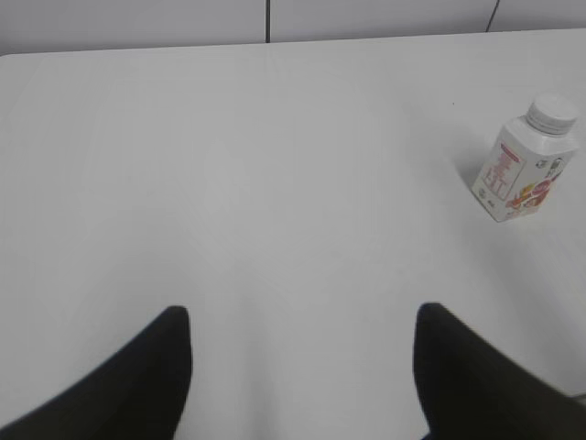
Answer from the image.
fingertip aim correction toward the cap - 23.0 cm to the right, 0.8 cm up.
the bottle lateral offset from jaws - 21.4 cm to the right.
